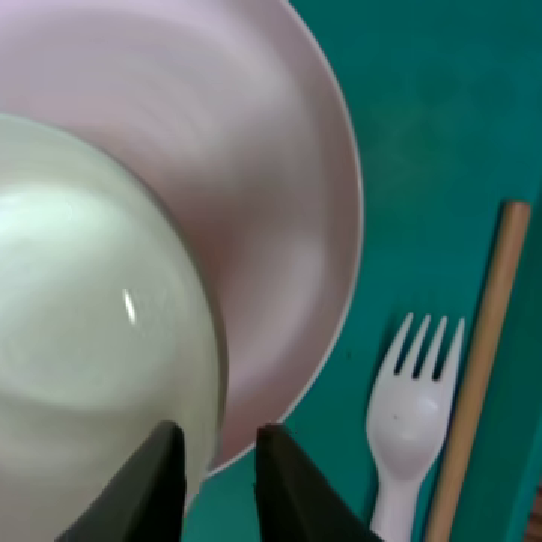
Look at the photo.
Please give the three-axis offset from the jaws to the teal tray at (499, 88). Looks like 8.5 cm right, 6.0 cm up and 8.6 cm forward.
Please give the three-axis offset from the jaws to the pale-pink plate at (187, 82). Looks like 1.0 cm left, 6.1 cm up and 9.4 cm forward.
Fingertips: closer than 3.7 cm to the white fork at (411, 399)? Yes or no? no
